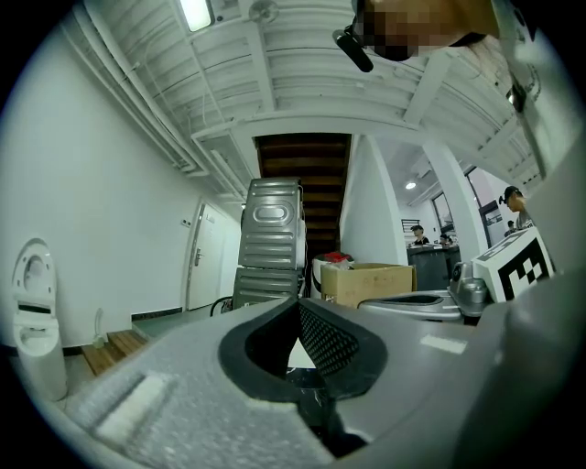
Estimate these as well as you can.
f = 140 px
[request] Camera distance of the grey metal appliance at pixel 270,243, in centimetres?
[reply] roughly 106.2 cm
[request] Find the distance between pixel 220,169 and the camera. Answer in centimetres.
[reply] roughly 186.3 cm
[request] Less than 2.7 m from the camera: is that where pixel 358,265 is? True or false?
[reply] true
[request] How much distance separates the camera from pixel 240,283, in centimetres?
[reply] roughly 98.8 cm
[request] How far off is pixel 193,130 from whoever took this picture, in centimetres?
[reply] roughly 138.8 cm
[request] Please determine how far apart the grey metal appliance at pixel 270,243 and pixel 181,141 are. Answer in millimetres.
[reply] roughly 1681 mm
